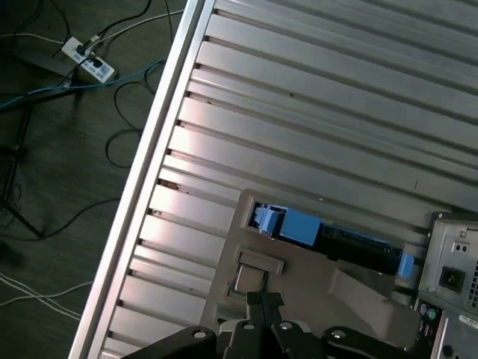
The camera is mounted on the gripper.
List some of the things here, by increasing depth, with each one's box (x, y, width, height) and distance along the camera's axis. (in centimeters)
white power strip: [62, 37, 53, 46]; 117.2 cm
black cable: [13, 0, 31, 40]; 119.0 cm

